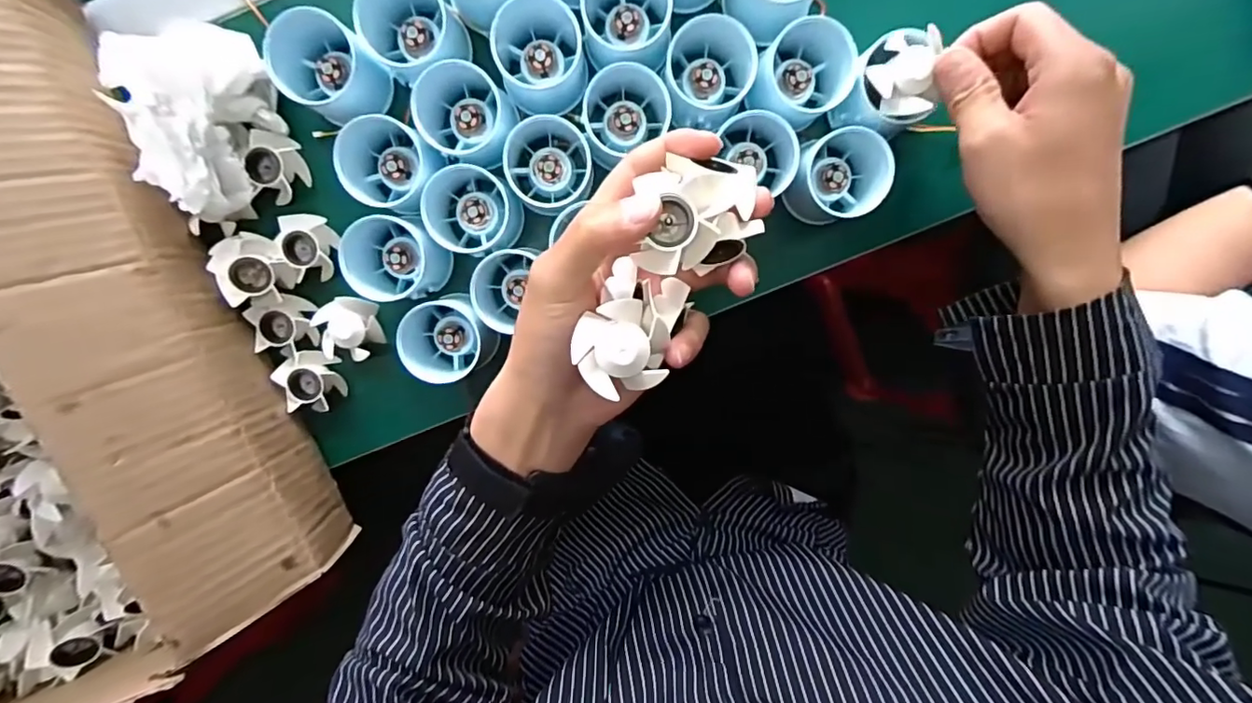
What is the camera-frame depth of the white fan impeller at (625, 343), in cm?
24.7
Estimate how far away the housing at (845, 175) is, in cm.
34.9
